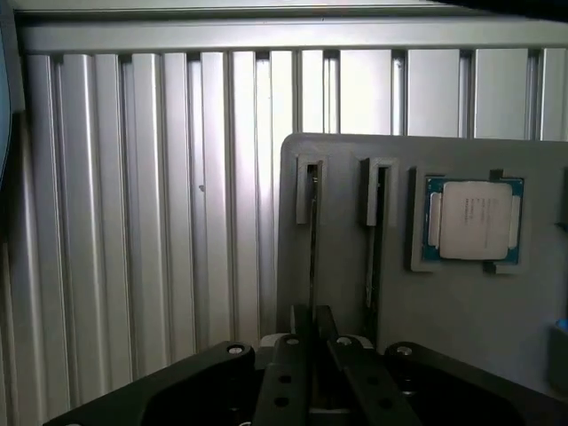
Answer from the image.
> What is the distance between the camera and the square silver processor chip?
18.6 centimeters.
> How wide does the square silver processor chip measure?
3.9 centimeters.
